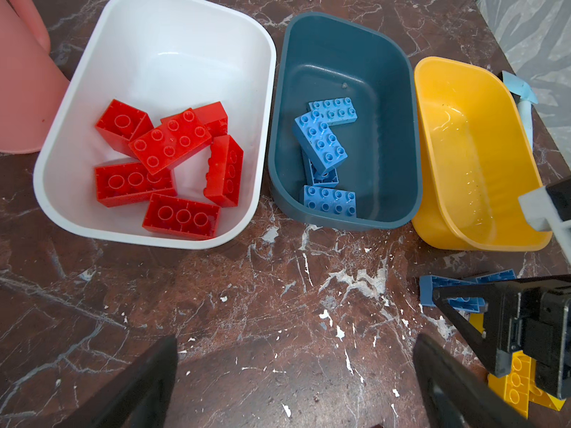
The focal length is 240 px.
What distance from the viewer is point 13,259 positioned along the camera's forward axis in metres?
0.218

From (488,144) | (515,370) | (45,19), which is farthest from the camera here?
(488,144)

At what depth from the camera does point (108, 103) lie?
0.238 metres

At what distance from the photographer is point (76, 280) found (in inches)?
8.76

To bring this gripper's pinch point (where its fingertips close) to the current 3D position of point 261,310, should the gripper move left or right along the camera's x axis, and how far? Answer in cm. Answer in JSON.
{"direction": "left", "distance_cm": 2.7}

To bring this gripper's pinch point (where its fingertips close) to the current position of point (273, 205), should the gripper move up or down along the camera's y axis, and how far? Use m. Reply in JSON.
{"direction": "up", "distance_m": 0.060}

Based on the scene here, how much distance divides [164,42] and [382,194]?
311 millimetres

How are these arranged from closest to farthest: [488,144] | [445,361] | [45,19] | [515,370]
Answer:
[445,361]
[515,370]
[45,19]
[488,144]

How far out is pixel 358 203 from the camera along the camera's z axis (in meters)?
0.298

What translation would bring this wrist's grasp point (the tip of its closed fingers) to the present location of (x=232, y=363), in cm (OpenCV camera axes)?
(-5.3, 8.1, 13.4)

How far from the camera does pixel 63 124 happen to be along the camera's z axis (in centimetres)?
19.3

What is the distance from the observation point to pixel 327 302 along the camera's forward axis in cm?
26.1

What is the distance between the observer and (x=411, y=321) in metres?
0.274

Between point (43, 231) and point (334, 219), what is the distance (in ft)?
0.872

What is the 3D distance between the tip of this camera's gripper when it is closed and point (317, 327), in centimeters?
17.2

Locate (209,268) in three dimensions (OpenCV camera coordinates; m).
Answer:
(-0.076, 0.051, 0.247)

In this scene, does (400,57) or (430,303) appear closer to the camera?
(430,303)

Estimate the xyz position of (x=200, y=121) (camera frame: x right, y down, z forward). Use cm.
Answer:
(-8.0, -8.2, 23.0)

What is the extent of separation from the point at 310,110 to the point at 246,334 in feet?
0.855

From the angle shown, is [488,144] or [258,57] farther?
[488,144]

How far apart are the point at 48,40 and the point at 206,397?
0.366 meters

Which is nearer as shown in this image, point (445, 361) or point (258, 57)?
point (445, 361)

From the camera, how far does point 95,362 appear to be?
20.9cm

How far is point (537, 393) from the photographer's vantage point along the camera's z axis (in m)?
0.260

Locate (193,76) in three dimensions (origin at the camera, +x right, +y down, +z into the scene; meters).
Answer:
(-0.113, -0.158, 0.300)

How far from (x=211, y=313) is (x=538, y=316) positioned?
26.4 cm

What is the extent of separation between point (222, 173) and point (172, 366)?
17.1 cm
